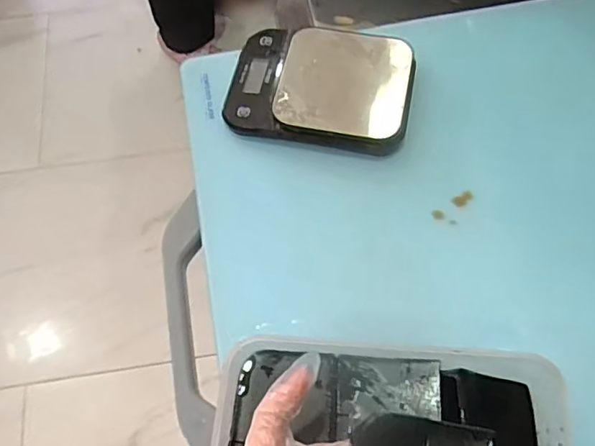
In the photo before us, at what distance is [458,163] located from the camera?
569 mm

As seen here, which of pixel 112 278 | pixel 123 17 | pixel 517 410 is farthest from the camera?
pixel 123 17

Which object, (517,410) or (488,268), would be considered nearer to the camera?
(517,410)

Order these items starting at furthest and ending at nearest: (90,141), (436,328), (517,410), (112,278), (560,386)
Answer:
(90,141), (112,278), (436,328), (517,410), (560,386)

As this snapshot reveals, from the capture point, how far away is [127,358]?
4.193 feet

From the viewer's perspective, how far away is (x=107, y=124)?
164.3cm

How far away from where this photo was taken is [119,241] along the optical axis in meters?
1.38

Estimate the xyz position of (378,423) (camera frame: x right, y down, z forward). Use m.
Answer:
(0.043, 0.107, 0.298)

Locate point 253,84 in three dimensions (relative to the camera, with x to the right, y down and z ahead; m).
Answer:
(-0.047, -0.150, 0.611)

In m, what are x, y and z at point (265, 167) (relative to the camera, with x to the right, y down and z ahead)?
(-0.032, -0.058, 0.581)

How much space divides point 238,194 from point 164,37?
4.308 feet

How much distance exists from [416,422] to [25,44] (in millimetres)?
1833

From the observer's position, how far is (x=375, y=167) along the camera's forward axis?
1.909ft

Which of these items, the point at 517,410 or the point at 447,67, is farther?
the point at 447,67

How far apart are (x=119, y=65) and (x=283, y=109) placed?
1320mm

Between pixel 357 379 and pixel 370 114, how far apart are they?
0.912 ft

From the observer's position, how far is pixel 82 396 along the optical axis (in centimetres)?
125.1

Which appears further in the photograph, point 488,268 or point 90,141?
point 90,141

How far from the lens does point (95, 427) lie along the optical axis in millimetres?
1228

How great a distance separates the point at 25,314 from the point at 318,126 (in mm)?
1087

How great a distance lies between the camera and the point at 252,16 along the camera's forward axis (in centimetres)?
176.4

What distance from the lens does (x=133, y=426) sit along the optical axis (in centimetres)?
123.7

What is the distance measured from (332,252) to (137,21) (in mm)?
1526
